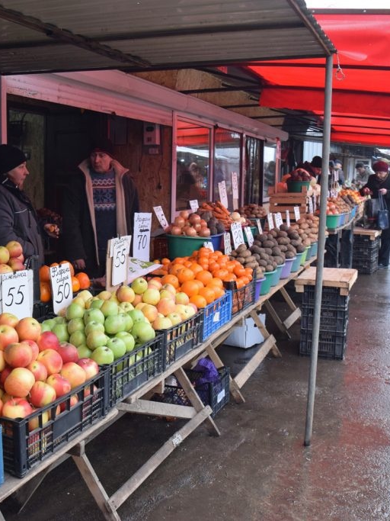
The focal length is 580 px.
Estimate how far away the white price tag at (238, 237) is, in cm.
589.1
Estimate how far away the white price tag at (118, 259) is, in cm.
389.8
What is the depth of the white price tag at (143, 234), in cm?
475.8
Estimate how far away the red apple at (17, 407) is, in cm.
223.0
